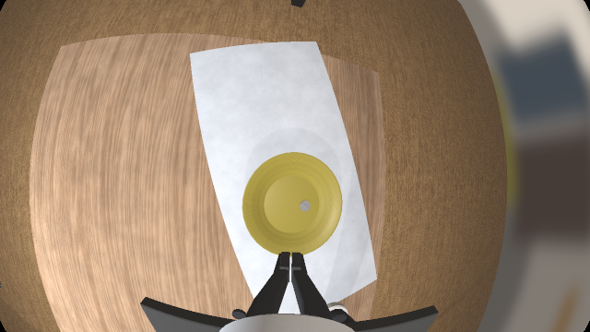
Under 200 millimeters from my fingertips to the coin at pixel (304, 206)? no
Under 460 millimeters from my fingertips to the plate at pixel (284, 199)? yes
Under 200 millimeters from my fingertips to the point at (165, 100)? no
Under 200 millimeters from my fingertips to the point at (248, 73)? no
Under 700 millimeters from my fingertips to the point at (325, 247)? yes
